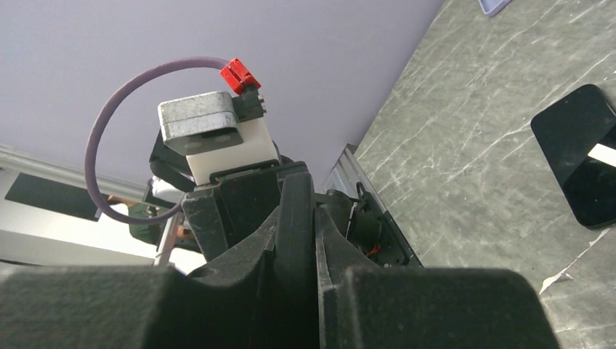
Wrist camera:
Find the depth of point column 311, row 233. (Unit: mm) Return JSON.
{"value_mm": 108}
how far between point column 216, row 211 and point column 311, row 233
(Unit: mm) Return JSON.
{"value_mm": 114}
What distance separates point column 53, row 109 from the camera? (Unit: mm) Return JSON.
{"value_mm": 655}
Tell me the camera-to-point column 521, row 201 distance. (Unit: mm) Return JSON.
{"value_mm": 368}
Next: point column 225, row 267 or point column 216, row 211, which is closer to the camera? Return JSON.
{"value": "point column 225, row 267"}
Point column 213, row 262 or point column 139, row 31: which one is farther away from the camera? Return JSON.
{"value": "point column 139, row 31"}
